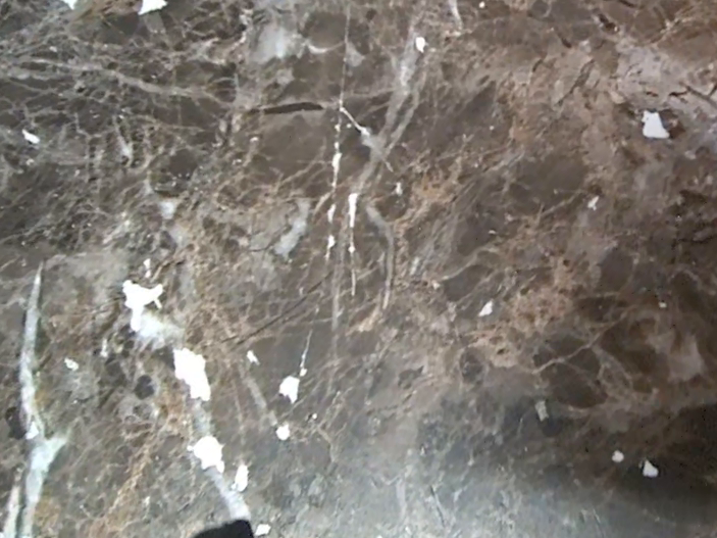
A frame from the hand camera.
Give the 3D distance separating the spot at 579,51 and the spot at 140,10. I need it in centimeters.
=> 13cm
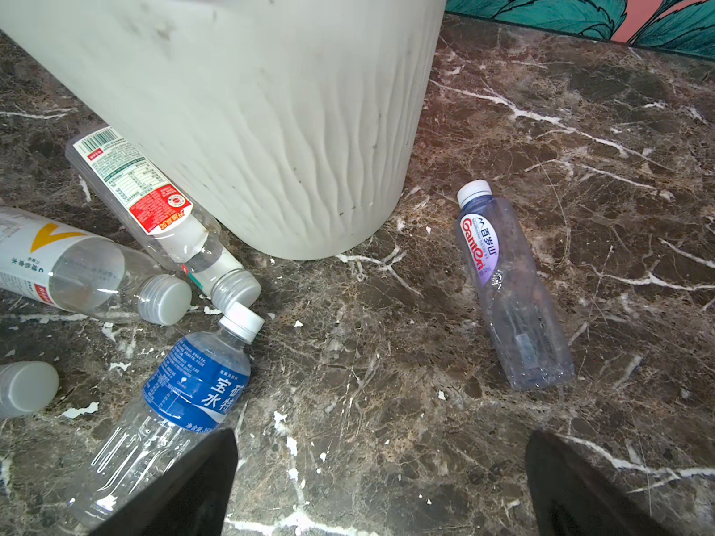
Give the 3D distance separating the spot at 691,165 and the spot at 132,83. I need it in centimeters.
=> 52cm
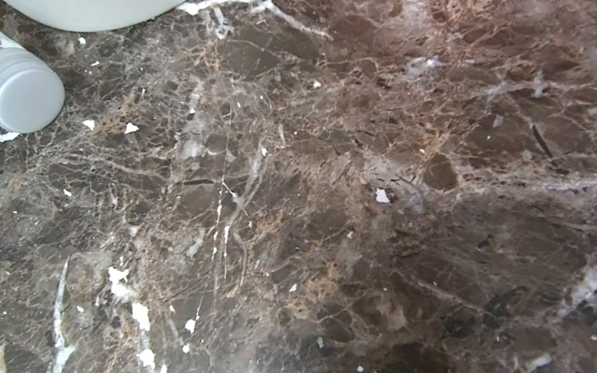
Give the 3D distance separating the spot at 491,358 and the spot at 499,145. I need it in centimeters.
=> 9cm
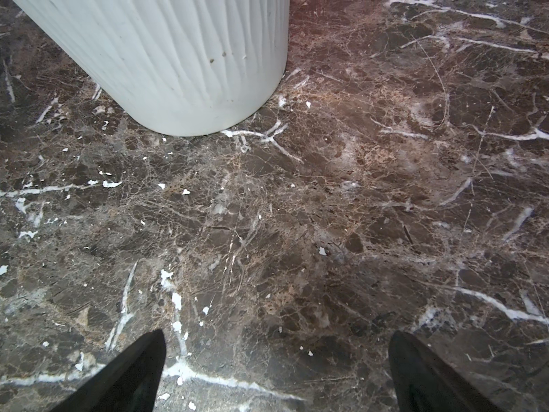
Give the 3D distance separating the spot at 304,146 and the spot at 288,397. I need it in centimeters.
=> 21cm
